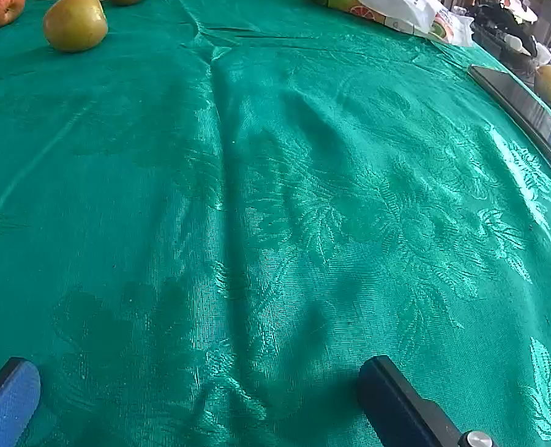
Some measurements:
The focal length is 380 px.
[request] Depth-wise, the spot at pixel (96, 216) or the spot at pixel (12, 400): which comes first? Format: JSON
[reply] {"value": "spot at pixel (12, 400)"}
[request] Checking: how far is the spot at pixel (275, 85) from my camera right now, in centimetres? A rough figure will do. Format: JSON
[reply] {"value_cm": 23}
[request] What depth does the camera see the spot at pixel (466, 116) at, in centimetres? A rough figure will do. Format: JSON
[reply] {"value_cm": 26}
[request] What's the distance to the spot at pixel (399, 439) from the camera position, in centimetres? A rough figure will do. Format: JSON
[reply] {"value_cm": 8}
[request] farther from camera: the spot at pixel (210, 5) or the spot at pixel (144, 202)? Format: JSON
[reply] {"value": "spot at pixel (210, 5)"}
[request] Determine the distance from the spot at pixel (210, 5) to the spot at pixel (144, 202). (in centimetres) A rough figure will do. Format: JSON
[reply] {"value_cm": 30}
